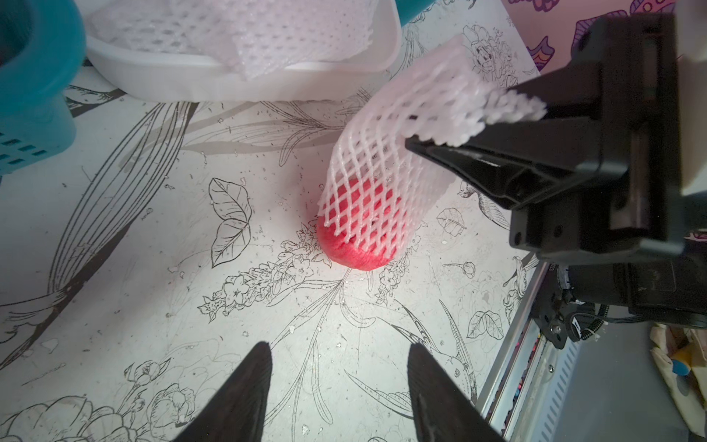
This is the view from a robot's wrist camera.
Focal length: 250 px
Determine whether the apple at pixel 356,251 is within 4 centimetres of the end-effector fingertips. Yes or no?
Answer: No.
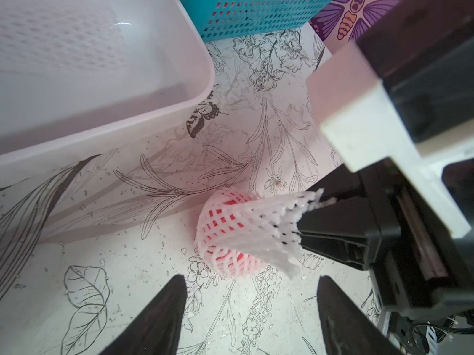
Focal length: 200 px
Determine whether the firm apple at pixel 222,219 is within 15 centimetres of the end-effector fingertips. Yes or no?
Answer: Yes.
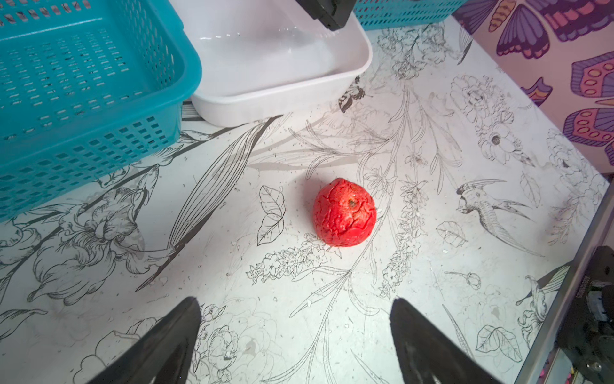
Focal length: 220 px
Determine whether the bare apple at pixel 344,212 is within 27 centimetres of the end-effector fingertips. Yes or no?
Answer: Yes.
